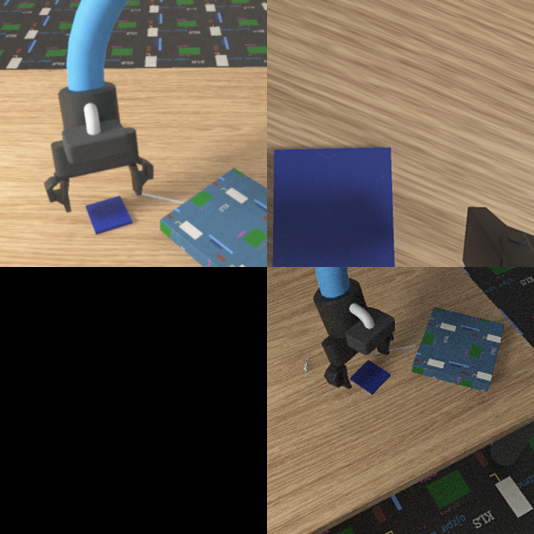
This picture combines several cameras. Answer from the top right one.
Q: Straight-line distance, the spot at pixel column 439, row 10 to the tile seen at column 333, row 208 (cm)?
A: 10.3
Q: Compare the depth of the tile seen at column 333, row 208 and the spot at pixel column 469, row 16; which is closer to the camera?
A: tile seen at column 333, row 208
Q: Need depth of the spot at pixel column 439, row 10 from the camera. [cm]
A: 13.7
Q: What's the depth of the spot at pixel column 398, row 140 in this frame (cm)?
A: 12.8
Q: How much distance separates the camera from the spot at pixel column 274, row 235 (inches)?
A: 4.3
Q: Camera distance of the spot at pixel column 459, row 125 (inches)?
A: 5.2
